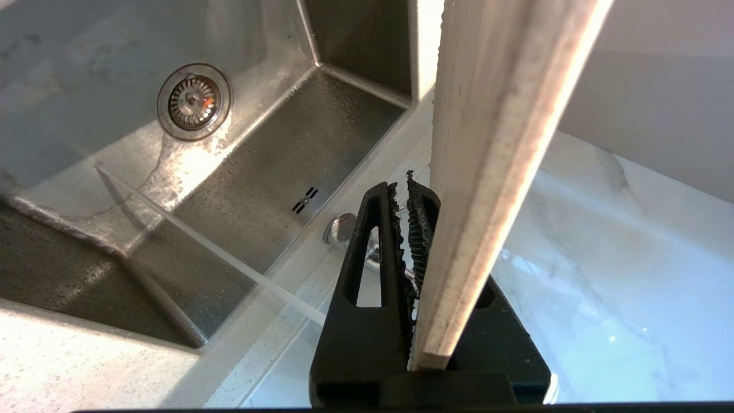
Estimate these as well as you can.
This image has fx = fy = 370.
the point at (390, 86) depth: 25.2 inches.
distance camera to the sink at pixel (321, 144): 24.5 inches.
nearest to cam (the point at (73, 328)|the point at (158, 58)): The point at (73, 328).
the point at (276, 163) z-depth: 24.1 inches.
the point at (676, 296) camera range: 21.2 inches.
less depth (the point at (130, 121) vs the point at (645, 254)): The point at (130, 121).
